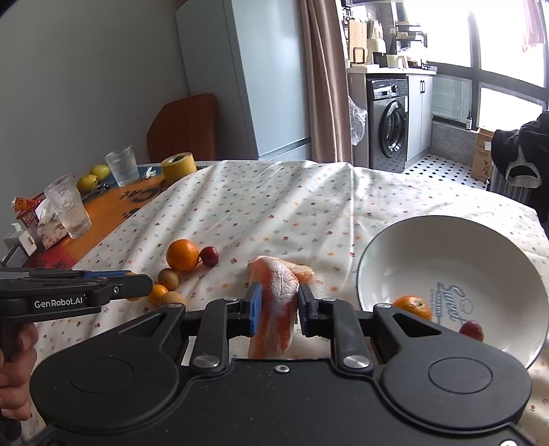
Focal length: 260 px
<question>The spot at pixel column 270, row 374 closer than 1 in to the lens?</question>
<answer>No</answer>
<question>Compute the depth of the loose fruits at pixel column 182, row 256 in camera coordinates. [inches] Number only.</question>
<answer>11.1</answer>
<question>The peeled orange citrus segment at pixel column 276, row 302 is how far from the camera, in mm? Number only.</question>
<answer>125</answer>
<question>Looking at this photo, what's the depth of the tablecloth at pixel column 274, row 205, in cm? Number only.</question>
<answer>39.8</answer>
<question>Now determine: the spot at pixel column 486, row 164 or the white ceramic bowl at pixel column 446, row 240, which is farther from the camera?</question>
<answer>spot at pixel column 486, row 164</answer>
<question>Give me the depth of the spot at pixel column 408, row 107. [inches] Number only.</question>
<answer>68.9</answer>
